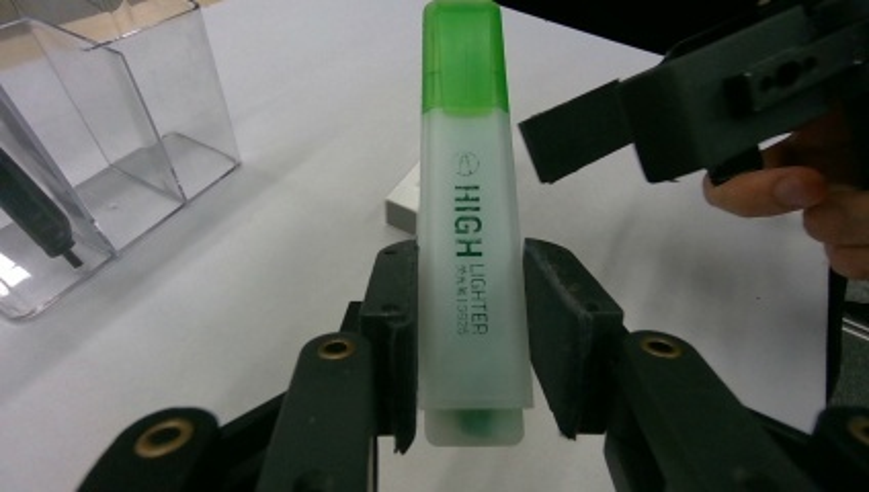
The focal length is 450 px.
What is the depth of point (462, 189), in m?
0.091
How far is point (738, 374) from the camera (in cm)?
19.1
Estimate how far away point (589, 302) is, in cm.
7.3
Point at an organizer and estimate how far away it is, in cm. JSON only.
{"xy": [119, 146], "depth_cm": 18.3}
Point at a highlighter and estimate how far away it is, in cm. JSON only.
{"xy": [474, 365], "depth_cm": 8.1}
